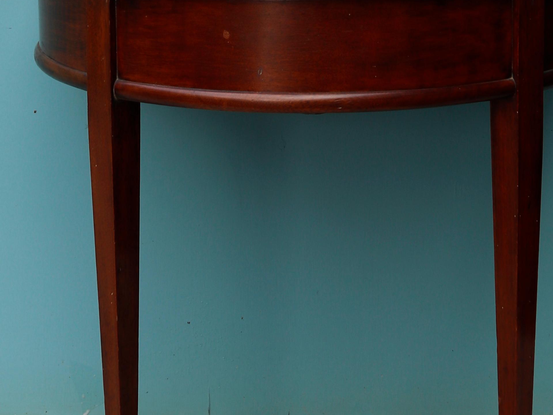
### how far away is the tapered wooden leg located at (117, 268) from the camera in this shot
approx. 2.072 meters

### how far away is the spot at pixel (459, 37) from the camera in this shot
approx. 1.938 meters

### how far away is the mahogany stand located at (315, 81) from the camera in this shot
approx. 1.900 meters

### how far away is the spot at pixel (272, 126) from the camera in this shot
approx. 2.527 meters

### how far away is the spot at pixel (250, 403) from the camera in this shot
approx. 2.602 meters

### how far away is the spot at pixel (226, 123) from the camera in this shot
approx. 2.527 meters

